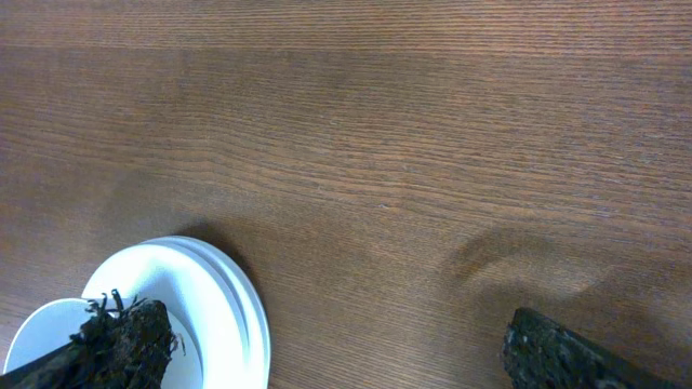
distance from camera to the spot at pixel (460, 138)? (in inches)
8.6 in
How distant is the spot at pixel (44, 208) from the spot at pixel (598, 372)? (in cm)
42.0 cm
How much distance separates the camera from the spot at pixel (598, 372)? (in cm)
6.3 cm
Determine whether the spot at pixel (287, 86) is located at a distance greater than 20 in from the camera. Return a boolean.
False
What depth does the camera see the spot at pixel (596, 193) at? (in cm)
19.6 cm
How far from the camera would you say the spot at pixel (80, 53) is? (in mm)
322 mm
